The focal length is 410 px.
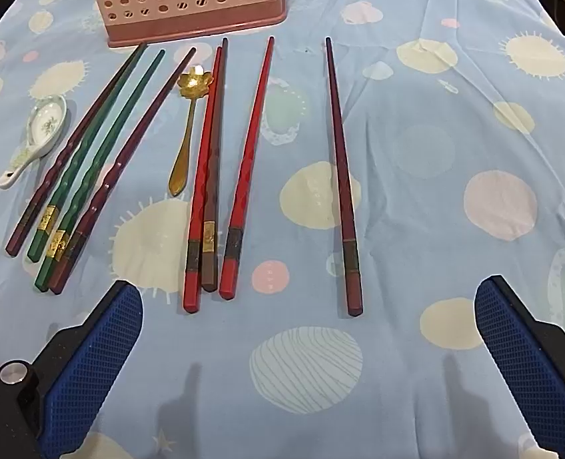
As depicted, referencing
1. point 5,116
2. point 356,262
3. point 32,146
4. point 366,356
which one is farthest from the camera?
point 5,116

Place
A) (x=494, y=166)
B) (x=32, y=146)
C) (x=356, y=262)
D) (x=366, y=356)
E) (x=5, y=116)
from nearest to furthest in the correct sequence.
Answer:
(x=366, y=356) < (x=356, y=262) < (x=494, y=166) < (x=32, y=146) < (x=5, y=116)

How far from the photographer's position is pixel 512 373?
91 millimetres

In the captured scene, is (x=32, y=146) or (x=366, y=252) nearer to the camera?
(x=366, y=252)

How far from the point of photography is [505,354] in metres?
0.096

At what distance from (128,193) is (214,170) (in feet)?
0.193

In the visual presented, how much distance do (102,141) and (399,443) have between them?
0.274 metres

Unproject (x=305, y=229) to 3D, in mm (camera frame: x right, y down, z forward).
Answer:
(13, 0, 227)

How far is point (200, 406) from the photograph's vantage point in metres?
0.175

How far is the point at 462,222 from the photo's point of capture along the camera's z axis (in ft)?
0.710

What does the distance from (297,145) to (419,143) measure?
0.260 feet

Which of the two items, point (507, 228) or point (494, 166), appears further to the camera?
point (494, 166)

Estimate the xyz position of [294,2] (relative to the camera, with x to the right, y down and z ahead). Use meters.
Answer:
(0.010, -0.229, 0.376)

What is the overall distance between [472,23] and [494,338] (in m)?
0.339

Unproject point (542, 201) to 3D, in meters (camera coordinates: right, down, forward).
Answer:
(0.156, -0.012, 0.214)

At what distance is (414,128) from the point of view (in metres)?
0.259

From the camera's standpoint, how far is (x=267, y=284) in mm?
210

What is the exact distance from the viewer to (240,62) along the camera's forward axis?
324mm

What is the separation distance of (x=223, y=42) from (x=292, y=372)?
28.6cm

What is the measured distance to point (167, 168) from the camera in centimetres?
26.2

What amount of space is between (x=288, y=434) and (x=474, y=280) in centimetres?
11.9

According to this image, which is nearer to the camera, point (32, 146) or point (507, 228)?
point (507, 228)

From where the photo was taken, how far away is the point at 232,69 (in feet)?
1.047
